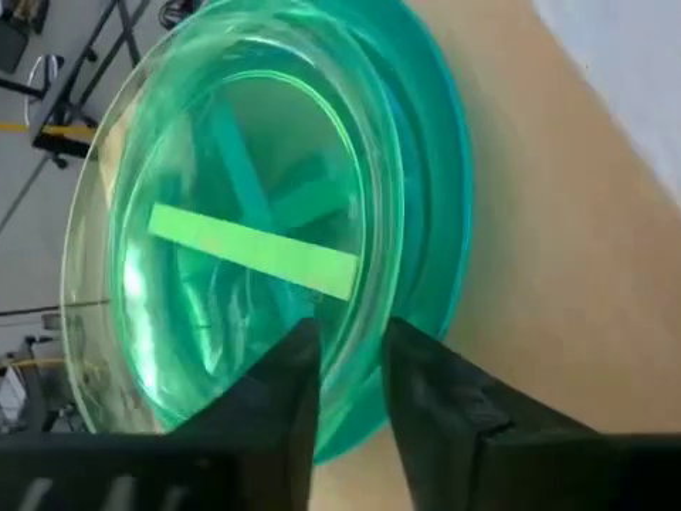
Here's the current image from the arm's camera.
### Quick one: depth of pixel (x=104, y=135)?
about 6.3 inches

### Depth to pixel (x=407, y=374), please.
about 3.4 inches

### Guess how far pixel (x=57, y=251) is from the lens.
about 93.1 inches

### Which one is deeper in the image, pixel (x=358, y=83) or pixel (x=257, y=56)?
pixel (x=257, y=56)

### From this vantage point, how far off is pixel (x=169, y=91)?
about 5.5 inches

